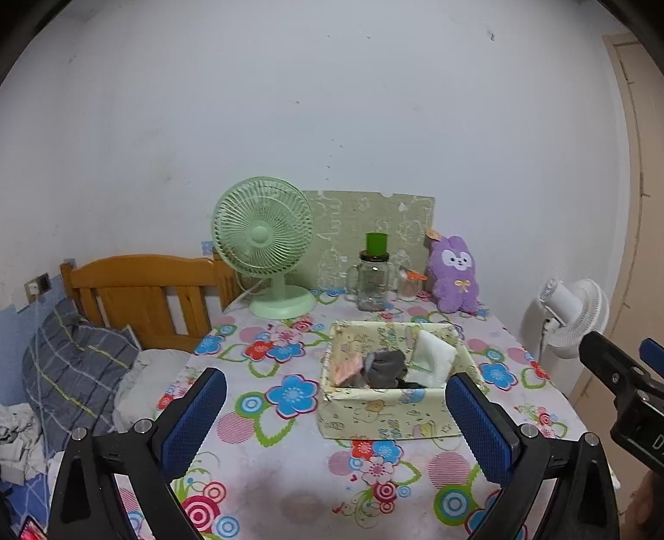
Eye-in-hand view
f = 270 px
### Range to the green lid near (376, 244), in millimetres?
607 millimetres

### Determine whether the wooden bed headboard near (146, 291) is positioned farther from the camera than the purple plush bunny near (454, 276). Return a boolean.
True

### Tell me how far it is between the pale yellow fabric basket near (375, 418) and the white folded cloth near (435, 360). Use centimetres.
12.9 centimetres

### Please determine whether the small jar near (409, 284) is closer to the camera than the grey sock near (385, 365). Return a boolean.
False

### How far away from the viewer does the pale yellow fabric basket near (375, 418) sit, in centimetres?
26.7 centimetres

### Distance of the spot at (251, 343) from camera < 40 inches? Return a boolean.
True

